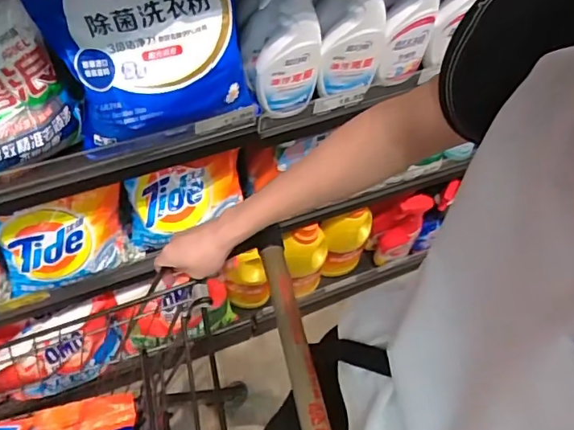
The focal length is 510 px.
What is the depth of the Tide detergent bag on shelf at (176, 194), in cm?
94.6
